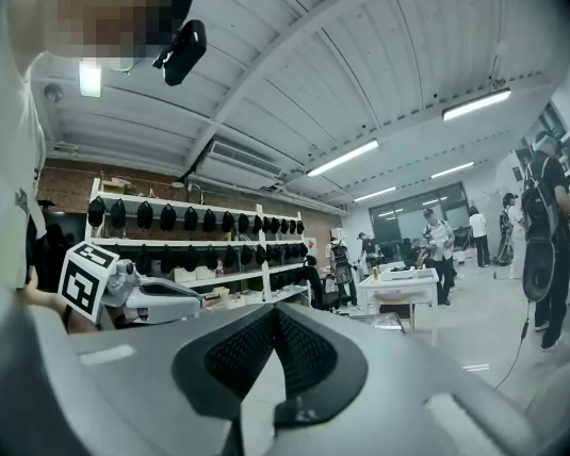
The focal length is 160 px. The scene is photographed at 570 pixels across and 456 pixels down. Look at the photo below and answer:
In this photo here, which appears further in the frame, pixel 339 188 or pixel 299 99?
pixel 339 188

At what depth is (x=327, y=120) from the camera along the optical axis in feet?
6.194

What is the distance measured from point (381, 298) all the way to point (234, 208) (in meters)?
2.529

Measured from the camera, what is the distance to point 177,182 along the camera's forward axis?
63.90 inches

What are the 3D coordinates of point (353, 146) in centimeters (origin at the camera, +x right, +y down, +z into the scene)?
(111.3, -131.0, 233.3)

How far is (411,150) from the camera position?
258.5 cm

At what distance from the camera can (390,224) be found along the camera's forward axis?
4.826 m

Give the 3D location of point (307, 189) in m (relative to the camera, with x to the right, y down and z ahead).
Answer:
(0.612, -1.053, 4.268)

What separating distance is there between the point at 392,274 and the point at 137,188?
10.550 feet

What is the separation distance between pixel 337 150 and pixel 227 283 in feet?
9.284

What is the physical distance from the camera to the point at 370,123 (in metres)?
1.930

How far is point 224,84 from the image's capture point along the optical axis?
1191 mm

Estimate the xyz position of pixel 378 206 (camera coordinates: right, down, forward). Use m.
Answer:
(3.253, -0.742, 5.135)

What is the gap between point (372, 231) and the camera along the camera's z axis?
516.8 cm

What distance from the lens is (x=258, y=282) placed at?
2.377 m

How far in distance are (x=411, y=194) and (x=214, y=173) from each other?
543.4cm

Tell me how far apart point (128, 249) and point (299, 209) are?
373.0cm

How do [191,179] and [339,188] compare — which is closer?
[191,179]

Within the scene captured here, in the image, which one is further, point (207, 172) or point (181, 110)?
point (207, 172)

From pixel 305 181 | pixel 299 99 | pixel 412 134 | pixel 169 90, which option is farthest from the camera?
pixel 305 181

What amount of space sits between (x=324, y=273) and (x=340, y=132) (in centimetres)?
285.3

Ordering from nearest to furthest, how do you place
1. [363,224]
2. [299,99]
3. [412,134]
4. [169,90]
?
[169,90]
[299,99]
[412,134]
[363,224]

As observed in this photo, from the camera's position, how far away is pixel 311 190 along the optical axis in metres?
4.359
